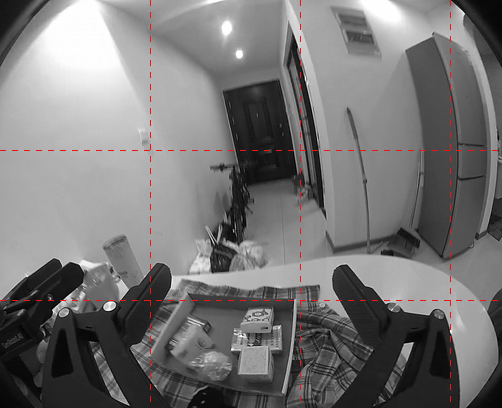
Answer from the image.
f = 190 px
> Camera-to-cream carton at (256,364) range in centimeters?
21.0
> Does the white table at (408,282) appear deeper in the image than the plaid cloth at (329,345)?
Yes.
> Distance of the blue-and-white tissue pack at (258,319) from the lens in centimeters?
28.6
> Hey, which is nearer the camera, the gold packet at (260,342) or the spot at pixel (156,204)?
gold packet at (260,342)
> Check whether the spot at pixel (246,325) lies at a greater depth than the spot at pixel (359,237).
No.
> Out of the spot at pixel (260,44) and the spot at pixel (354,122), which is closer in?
spot at pixel (354,122)
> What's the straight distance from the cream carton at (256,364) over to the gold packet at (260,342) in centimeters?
6.0
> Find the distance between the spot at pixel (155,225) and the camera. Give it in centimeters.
123.3
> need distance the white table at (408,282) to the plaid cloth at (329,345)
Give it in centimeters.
25.3
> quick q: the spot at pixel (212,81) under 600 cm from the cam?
Yes.
